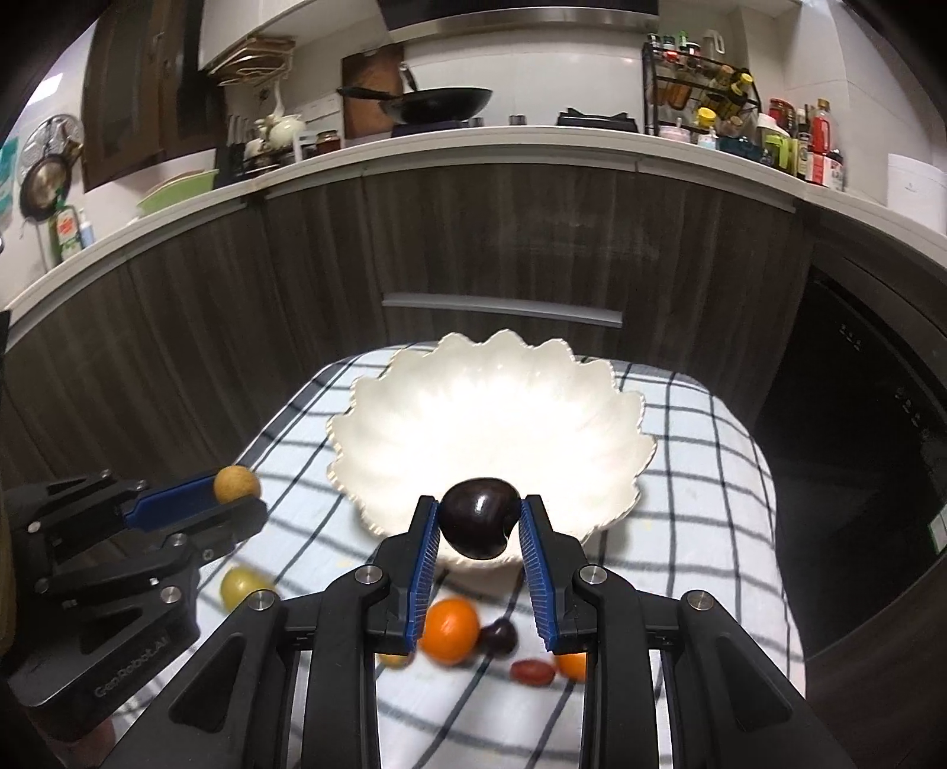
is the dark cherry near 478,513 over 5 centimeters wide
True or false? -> false
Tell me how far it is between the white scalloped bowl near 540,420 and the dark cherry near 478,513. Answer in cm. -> approximately 28.8 centimeters
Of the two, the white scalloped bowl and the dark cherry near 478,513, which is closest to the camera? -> the dark cherry
